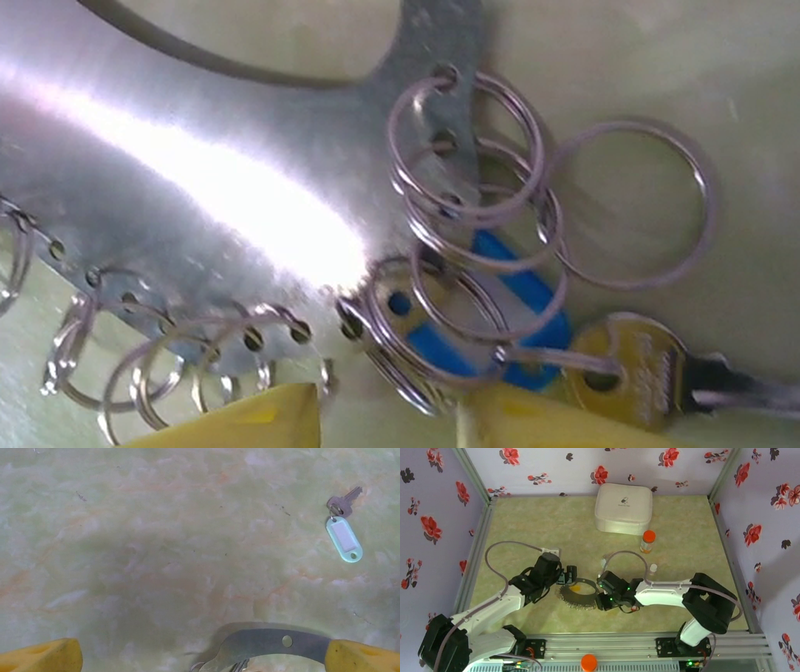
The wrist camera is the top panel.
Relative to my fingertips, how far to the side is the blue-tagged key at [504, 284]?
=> 1.8 cm right
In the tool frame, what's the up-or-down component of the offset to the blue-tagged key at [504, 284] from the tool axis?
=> 1.8 cm up
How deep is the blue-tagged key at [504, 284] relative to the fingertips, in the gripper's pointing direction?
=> 0.8 cm
